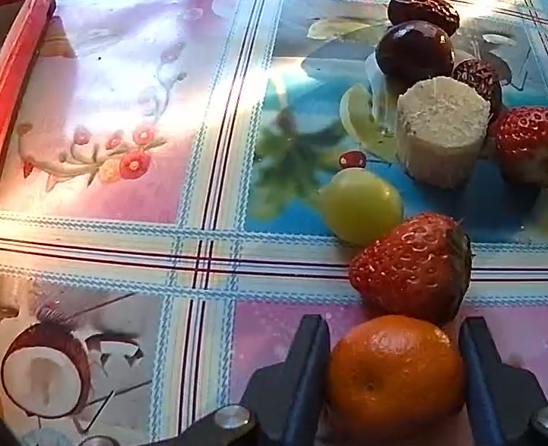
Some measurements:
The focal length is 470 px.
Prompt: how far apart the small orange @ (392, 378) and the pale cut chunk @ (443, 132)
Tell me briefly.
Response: Approximately 80 mm.

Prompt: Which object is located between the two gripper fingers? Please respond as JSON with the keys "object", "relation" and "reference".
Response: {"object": "orange citrus fruit", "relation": "between", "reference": "gripper fingers"}

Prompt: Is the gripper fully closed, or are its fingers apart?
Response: The gripper is open, with its fingers apart on either side of a fruit.

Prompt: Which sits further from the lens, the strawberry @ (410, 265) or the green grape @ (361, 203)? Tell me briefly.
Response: The green grape is more distant.

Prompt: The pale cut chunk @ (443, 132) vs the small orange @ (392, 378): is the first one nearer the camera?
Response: no

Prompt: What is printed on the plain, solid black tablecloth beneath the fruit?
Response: The tablecloth is multicoloured and patterned, not plain black.

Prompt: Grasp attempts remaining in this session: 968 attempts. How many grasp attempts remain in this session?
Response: 968 attempts

